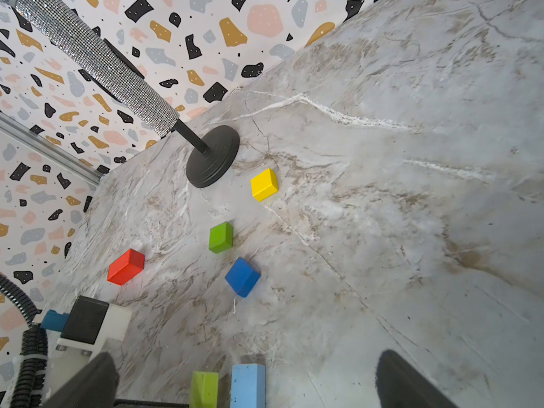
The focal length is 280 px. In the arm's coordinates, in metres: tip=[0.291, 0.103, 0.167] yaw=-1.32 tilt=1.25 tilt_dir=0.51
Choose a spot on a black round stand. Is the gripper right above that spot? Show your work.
Black round stand: pixel (207, 166)
Spot straight below the gripper: (381, 407)
Gap right in the picture ≈ -0.170 m
Gap up in the picture ≈ 0.317 m
Picture right, in the arm's axes = (cos(yaw), sin(yaw)) = (cos(-1.32), sin(-1.32)) = (0.248, -0.969)
Picture up, in the arm's axes = (-sin(yaw), cos(yaw)) = (0.969, 0.248)
Move = gap right · picture right + gap up · picture up = -0.170 · (0.248, -0.969) + 0.317 · (0.969, 0.248) = (0.265, 0.243) m
Goal = tip + move = (0.291, 0.103) + (0.265, 0.243) = (0.556, 0.346) m
Distance to move = √(0.265² + 0.243²) = 0.360 m
Lined up (within 0.02 m)? 0.360 ≥ 0.02, so no
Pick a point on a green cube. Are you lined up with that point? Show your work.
Green cube: pixel (221, 234)
Spot straight below the gripper: (381, 407)
Gap right in the picture ≈ -0.138 m
Gap up in the picture ≈ 0.181 m
Picture right, in the arm's axes = (cos(yaw), sin(yaw)) = (cos(-1.32), sin(-1.32)) = (0.248, -0.969)
Picture up, in the arm's axes = (-sin(yaw), cos(yaw)) = (0.969, 0.248)
Move = gap right · picture right + gap up · picture up = -0.138 · (0.248, -0.969) + 0.181 · (0.969, 0.248) = (0.141, 0.179) m
Goal = tip + move = (0.291, 0.103) + (0.141, 0.179) = (0.432, 0.282) m
Distance to move = √(0.141² + 0.179²) = 0.228 m
Lined up (within 0.02 m)? 0.228 ≥ 0.02, so no
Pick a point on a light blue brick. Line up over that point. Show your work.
Light blue brick: pixel (248, 375)
Spot straight below the gripper: (381, 407)
Gap right in the picture ≈ -0.101 m
Gap up in the picture ≈ 0.028 m
Picture right, in the arm's axes = (cos(yaw), sin(yaw)) = (cos(-1.32), sin(-1.32)) = (0.248, -0.969)
Picture up, in the arm's axes = (-sin(yaw), cos(yaw)) = (0.969, 0.248)
Move = gap right · picture right + gap up · picture up = -0.101 · (0.248, -0.969) + 0.028 · (0.969, 0.248) = (0.002, 0.105) m
Goal = tip + move = (0.291, 0.103) + (0.002, 0.105) = (0.293, 0.208) m
Distance to move = √(0.002² + 0.105²) = 0.105 m
Lined up before the move (within 0.02 m)? 0.105 ≥ 0.02, so no
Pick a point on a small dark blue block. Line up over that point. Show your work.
Small dark blue block: pixel (243, 277)
Spot straight below the gripper: (381, 407)
Gap right in the picture ≈ -0.106 m
Gap up in the picture ≈ 0.116 m
Picture right, in the arm's axes = (cos(yaw), sin(yaw)) = (cos(-1.32), sin(-1.32)) = (0.248, -0.969)
Picture up, in the arm's axes = (-sin(yaw), cos(yaw)) = (0.969, 0.248)
Move = gap right · picture right + gap up · picture up = -0.106 · (0.248, -0.969) + 0.116 · (0.969, 0.248) = (0.086, 0.131) m
Goal = tip + move = (0.291, 0.103) + (0.086, 0.131) = (0.377, 0.234) m
Distance to move = √(0.086² + 0.131²) = 0.157 m
Lined up before the move (within 0.02 m)? 0.157 ≥ 0.02, so no
